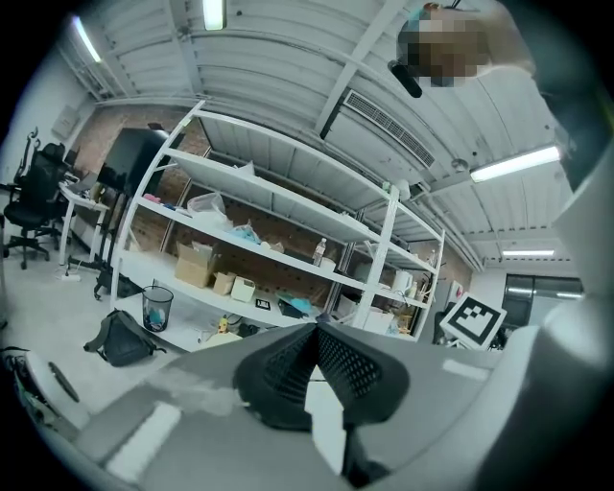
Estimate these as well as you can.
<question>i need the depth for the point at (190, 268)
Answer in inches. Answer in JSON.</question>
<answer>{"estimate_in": 31.1}</answer>
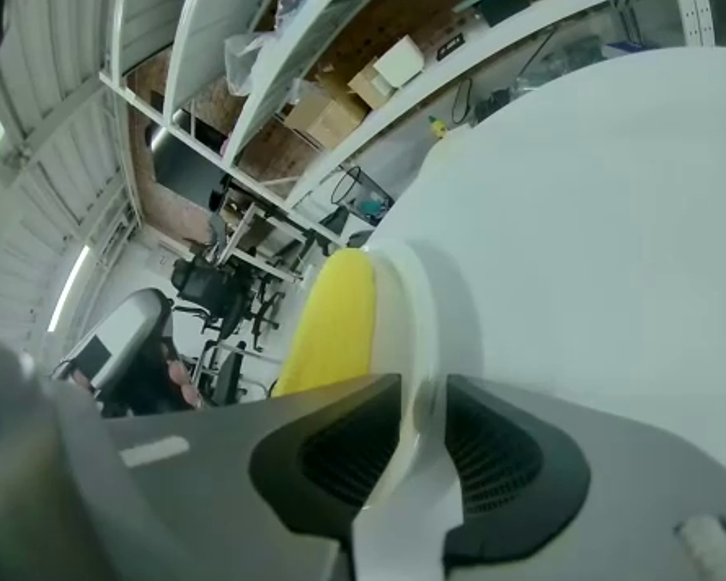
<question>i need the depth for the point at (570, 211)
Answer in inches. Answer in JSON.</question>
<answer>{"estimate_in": 3.6}</answer>
